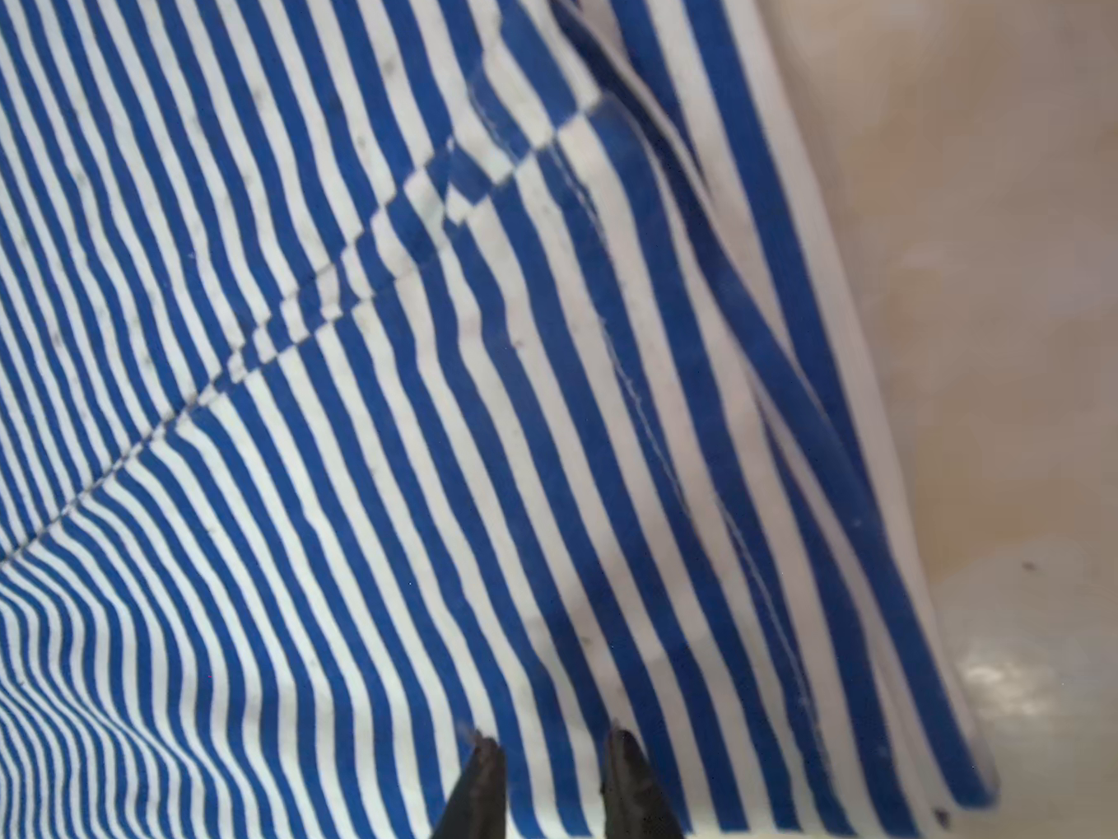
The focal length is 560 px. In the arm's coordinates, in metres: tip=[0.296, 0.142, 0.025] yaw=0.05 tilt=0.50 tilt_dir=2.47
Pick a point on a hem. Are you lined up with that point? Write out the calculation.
Hem: pixel (724, 811)
Going straight down, the gripper lands at: (574, 722)
Offset right in the image ~ 0.028 m
Offset up in the image ~ -0.010 m
Image right, in the arm's axes = (cos(yaw), sin(yaw)) = (cos(0.05), sin(0.05)) = (0.999, 0.050)
Image up, in the arm's axes = (-sin(yaw), cos(yaw)) = (-0.050, 0.999)
Move = offset right * image right + offset up * image up = 0.028 * (0.999, 0.050) + (-0.010) * (-0.050, 0.999) = (0.028, -0.009) m
New position = tip + move = (0.296, 0.142) + (0.028, -0.009) = (0.324, 0.133) m
Length of the move = sqrt(0.028**2 + (-0.009)**2) = 0.029 m
Lined up (within 0.02 m)? 0.029 >= 0.02, so no
